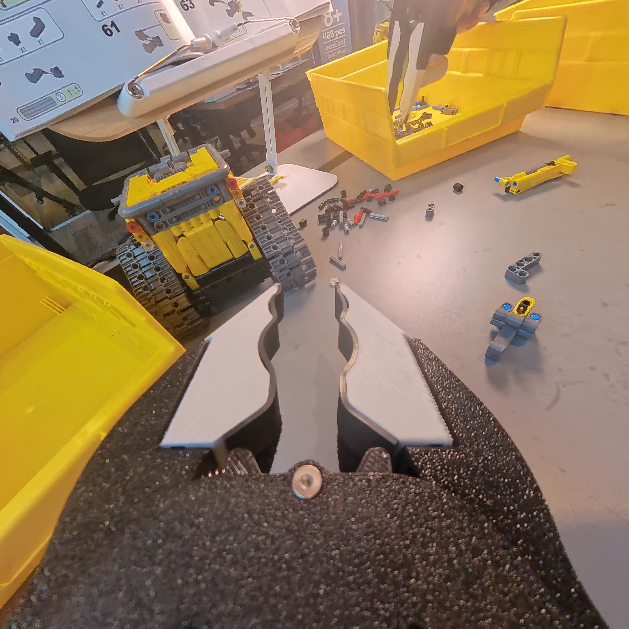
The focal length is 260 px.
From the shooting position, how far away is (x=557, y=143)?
31.6 centimetres

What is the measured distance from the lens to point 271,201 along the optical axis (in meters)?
0.247

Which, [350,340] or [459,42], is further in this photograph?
[459,42]

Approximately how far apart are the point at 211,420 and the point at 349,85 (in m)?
0.418

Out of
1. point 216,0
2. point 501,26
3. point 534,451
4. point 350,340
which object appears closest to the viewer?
point 350,340

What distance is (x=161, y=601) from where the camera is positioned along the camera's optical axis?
38 millimetres

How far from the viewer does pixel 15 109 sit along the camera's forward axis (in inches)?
7.83

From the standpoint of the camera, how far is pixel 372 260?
10.41 inches

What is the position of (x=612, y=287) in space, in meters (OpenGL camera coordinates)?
(0.210, 0.019, -0.186)

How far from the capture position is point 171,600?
0.126 ft

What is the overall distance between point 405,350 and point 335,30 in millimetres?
615

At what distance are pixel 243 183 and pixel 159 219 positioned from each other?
0.314 meters

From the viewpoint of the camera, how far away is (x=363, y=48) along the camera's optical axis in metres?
0.481

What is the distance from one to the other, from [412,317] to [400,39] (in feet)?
1.312

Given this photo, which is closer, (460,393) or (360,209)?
(460,393)

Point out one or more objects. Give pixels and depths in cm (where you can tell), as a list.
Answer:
- instruction booklet [102,51]: 21.1 cm
- tiny clear stud [333,281]
- yellow tracked brick vehicle [204,245]: 22.5 cm
- grey-yellow joint assembly [514,323]: 16.5 cm
- grey table [442,340]: 19.2 cm
- grey L-beam [521,265]: 21.1 cm

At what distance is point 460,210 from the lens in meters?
0.281

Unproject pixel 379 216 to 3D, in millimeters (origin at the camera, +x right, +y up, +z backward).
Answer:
(74, 113, -303)
